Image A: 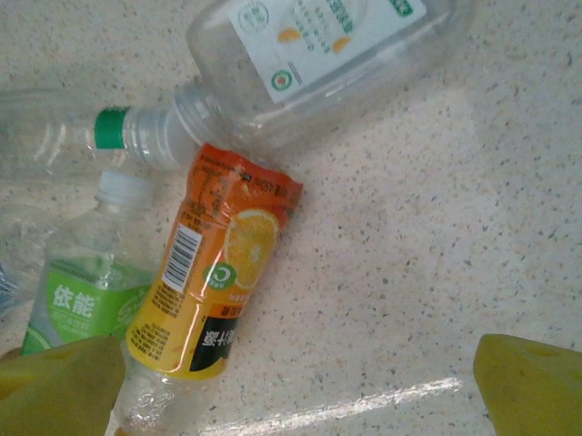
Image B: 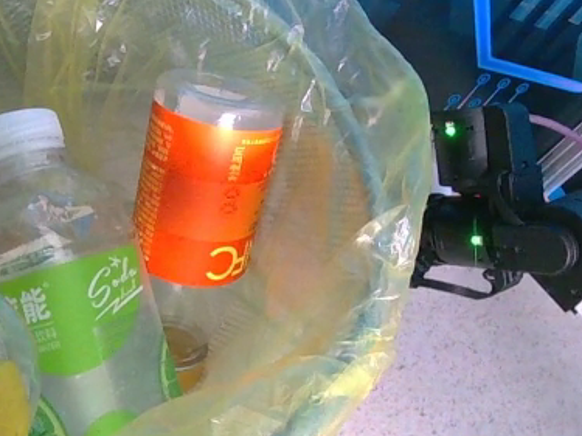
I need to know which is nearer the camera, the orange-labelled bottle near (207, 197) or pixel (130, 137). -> orange-labelled bottle near (207, 197)
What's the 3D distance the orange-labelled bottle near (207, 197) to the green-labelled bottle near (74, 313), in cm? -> 6.9
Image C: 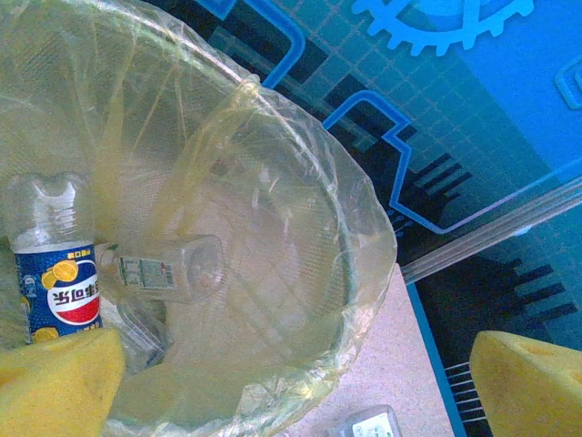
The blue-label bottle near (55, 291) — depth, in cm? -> 27.9
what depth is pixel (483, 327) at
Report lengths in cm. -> 80.6
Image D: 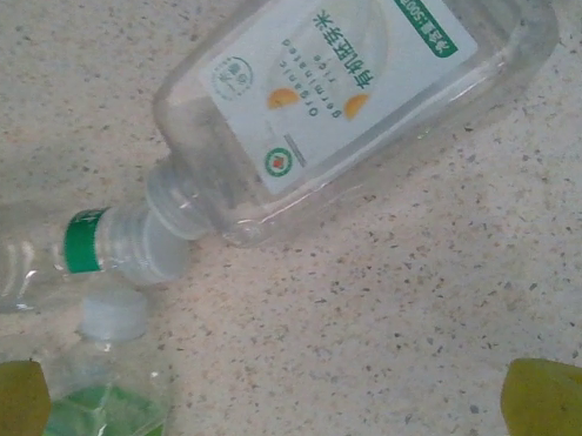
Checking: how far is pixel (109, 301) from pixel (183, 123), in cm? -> 9.4
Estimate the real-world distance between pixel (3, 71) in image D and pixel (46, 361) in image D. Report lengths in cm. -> 18.7
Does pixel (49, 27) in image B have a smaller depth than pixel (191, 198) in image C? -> Yes.
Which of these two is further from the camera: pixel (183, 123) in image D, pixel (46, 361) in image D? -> pixel (46, 361) in image D
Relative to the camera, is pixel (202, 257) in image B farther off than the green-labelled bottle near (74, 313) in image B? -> Yes.
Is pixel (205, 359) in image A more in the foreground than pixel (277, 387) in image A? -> Yes.
